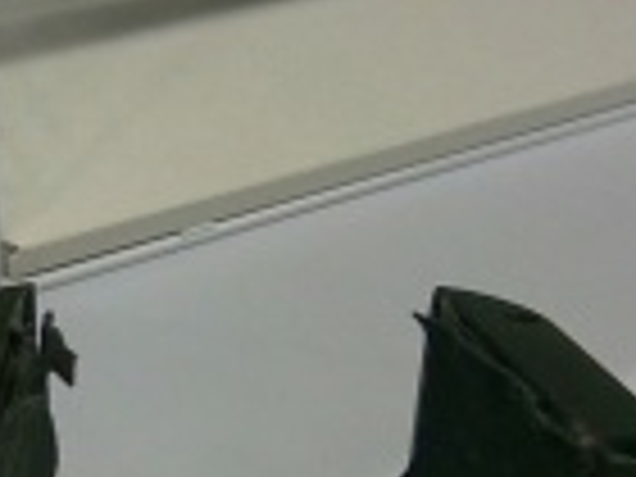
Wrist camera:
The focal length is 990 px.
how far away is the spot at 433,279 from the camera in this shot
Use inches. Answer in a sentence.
The camera's distance to the spot at 433,279 comes out to 10.6 inches.

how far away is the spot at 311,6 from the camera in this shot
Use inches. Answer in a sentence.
The camera's distance to the spot at 311,6 comes out to 13.3 inches.

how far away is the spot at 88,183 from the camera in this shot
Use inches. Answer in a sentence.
The camera's distance to the spot at 88,183 comes out to 10.2 inches.

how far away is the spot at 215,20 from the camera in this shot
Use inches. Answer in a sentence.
The camera's distance to the spot at 215,20 comes out to 12.7 inches.

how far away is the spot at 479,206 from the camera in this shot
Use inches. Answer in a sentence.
The camera's distance to the spot at 479,206 comes out to 11.6 inches.

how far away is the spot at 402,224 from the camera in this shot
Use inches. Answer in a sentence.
The camera's distance to the spot at 402,224 comes out to 11.2 inches.

